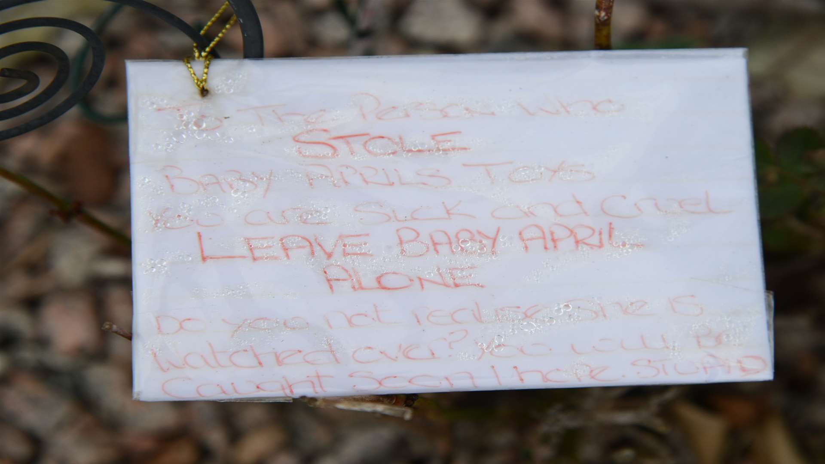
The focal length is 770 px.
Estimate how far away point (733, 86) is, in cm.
15.4
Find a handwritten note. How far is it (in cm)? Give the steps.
Location: (444, 223)
Edges: (137, 233), (756, 218)
Size in pixels = sqrt((756 - 137)^2 + (233 - 218)^2) = 619 px
Physical size ≈ 12.2 cm
Depth = focal length * physical size / size in pixels = 770 * 12.2 / 619 = 15.2 cm
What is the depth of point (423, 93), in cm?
15.2
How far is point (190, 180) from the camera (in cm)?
15.1
